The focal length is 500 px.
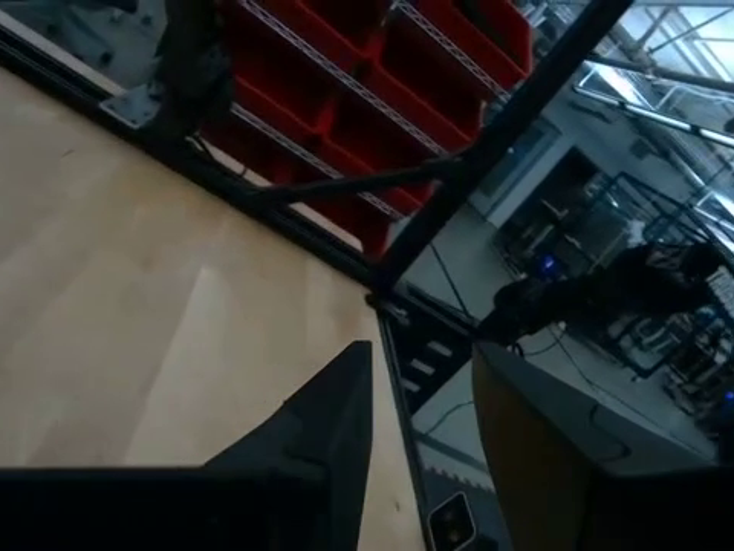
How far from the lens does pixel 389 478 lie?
1.449ft

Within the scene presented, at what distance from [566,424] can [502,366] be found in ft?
0.076

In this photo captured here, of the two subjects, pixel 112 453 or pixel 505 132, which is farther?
pixel 505 132

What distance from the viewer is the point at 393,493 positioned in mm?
428

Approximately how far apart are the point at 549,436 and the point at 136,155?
0.657m

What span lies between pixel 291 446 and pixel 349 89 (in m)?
2.096

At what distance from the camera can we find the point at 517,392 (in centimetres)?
7.9

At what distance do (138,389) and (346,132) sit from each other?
1951 millimetres

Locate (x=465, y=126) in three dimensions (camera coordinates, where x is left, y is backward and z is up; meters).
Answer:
(-0.432, -2.155, 0.651)

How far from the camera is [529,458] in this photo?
2.96 inches

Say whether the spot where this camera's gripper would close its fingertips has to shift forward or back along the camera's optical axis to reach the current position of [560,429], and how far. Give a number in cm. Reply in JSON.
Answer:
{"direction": "back", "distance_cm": 4.3}

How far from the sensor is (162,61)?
592 millimetres

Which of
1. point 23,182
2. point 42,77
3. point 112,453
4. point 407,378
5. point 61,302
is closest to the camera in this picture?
point 112,453

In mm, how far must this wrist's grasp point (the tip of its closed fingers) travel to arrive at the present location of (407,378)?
762

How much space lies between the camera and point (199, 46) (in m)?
0.557

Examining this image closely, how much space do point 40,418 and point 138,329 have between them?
0.366ft

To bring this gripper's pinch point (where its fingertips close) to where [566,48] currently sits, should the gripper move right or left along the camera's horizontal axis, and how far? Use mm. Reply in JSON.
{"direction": "right", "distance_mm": 244}

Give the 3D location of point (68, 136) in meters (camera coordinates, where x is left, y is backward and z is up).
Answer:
(0.328, -0.549, 0.152)

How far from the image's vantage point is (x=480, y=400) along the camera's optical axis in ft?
0.320

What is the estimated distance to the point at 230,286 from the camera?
524 millimetres

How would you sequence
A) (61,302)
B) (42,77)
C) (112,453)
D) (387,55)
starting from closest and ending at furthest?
1. (112,453)
2. (61,302)
3. (42,77)
4. (387,55)

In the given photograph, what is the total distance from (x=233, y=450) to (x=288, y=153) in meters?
2.033

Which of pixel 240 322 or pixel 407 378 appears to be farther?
pixel 407 378

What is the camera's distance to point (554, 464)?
0.221ft

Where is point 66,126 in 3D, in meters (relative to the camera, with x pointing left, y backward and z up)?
(0.339, -0.565, 0.168)

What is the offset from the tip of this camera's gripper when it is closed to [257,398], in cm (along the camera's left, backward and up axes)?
(10.4, -30.5, -8.3)

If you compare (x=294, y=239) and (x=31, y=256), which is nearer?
(x=31, y=256)
